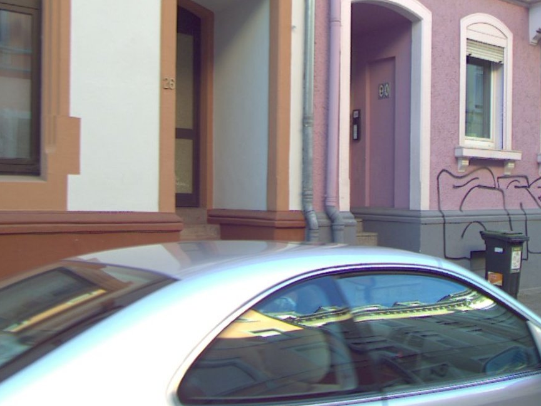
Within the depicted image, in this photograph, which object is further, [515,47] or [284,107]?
[515,47]

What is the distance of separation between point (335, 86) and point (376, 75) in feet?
6.08

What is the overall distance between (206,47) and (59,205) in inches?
129

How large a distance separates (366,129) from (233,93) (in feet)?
8.22

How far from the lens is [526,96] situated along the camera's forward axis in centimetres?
984

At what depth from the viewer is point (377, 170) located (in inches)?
351

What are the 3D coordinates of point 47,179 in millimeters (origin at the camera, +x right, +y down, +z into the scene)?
(-1938, -193, 5260)

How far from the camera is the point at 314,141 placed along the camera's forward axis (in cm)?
715

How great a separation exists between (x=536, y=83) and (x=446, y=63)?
225 centimetres

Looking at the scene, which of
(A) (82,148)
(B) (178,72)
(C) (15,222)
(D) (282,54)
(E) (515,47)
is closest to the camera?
(C) (15,222)

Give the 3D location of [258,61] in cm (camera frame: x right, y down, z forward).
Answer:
(-14, -154, 697)

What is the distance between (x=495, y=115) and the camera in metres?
9.48

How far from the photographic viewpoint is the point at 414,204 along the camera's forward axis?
27.1 feet

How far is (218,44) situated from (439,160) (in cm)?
336

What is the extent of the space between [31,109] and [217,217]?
2.84m

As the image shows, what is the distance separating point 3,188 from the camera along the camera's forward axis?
5010 mm

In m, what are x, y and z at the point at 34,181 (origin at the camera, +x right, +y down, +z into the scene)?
(-2.01, -0.18, 5.15)

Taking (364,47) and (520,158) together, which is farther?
(520,158)

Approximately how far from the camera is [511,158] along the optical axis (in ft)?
31.6

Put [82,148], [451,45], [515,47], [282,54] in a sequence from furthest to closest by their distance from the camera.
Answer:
[515,47]
[451,45]
[282,54]
[82,148]

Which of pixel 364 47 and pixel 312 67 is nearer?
pixel 312 67

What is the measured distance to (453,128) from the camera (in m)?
8.69

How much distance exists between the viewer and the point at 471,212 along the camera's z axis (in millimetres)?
8921
